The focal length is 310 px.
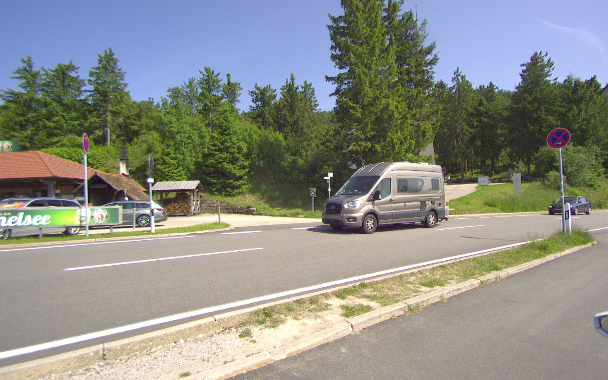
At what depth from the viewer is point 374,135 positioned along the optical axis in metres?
25.2

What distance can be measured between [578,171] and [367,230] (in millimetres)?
46665

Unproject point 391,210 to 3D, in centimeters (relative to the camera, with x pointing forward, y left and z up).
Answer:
(1187, -324, -65)

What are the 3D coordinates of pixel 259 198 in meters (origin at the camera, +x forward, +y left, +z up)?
(28.67, 4.27, -0.51)

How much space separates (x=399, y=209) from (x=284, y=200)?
667 inches

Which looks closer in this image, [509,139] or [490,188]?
[490,188]

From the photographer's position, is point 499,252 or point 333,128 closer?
point 499,252

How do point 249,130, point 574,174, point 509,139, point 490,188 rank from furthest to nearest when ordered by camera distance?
point 509,139 → point 574,174 → point 490,188 → point 249,130

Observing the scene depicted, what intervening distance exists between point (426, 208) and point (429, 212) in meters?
0.29

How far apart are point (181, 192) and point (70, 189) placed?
27.2ft

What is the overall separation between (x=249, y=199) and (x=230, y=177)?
9.21ft

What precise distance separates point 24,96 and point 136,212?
170 feet

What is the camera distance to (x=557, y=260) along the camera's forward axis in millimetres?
6830

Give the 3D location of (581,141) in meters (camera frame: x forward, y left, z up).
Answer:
(46.81, -41.27, 7.36)

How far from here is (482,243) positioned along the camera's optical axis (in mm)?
8592

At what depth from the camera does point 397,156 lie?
29575 millimetres

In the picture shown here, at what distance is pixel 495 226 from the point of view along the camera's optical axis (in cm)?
1305

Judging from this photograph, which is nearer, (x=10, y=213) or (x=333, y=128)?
(x=10, y=213)

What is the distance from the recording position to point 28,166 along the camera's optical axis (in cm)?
2442

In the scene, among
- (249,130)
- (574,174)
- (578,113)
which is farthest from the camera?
(578,113)

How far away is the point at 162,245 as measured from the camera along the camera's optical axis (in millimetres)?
8015

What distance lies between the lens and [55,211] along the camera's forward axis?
9.39 m

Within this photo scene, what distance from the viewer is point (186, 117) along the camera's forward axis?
31822 millimetres
